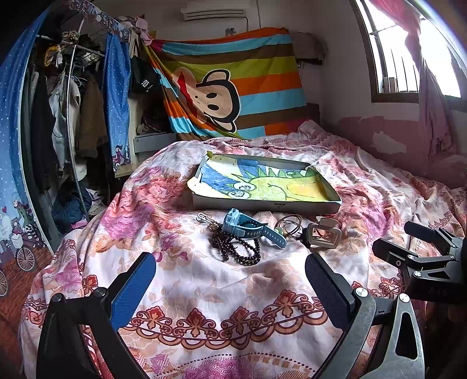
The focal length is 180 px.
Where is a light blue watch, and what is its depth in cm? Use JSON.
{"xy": [235, 219], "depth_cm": 30.2}
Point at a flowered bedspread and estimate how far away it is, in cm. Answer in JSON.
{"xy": [208, 317], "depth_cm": 16.1}
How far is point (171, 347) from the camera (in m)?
0.127
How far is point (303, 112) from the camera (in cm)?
162.6
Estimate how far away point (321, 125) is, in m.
1.813
